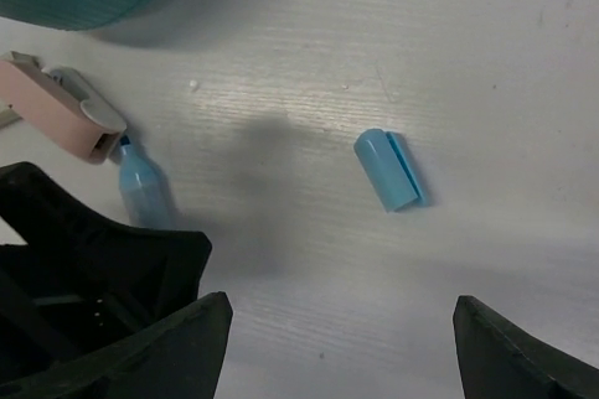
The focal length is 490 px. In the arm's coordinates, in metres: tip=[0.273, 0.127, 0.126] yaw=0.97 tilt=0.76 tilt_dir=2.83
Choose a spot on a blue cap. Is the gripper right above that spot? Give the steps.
Blue cap: pixel (381, 149)
Where the gripper would land: (405, 249)
Error right in the picture ~ -0.008 m
Error up in the picture ~ 0.051 m
Picture right, in the arm's axes = (cos(yaw), sin(yaw)) = (cos(0.97), sin(0.97)) = (0.565, 0.825)
Picture up, in the arm's axes = (-sin(yaw), cos(yaw)) = (-0.825, 0.565)
Move = error right * picture right + error up * picture up = -0.008 * (0.565, 0.825) + 0.051 * (-0.825, 0.565) = (-0.047, 0.022) m
Goal = tip + move = (0.273, 0.127) + (-0.047, 0.022) = (0.226, 0.149) m
Distance to move = sqrt((-0.047)**2 + 0.022**2) = 0.052 m
Lined up (within 0.02 m)? 0.052 >= 0.02, so no
